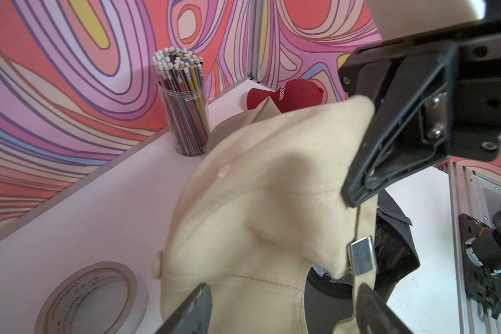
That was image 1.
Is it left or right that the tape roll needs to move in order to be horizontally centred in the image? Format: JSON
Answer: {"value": "right"}
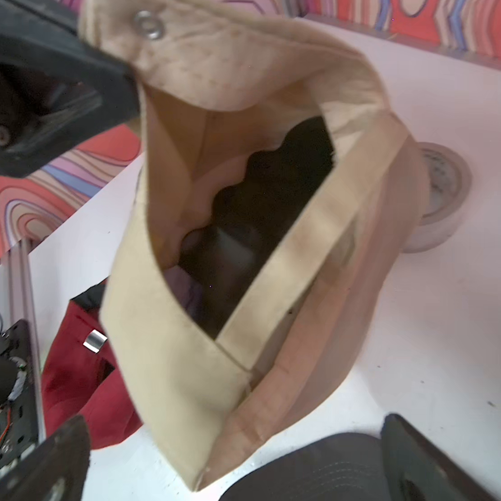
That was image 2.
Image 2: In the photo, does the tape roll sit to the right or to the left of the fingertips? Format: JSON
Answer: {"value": "right"}
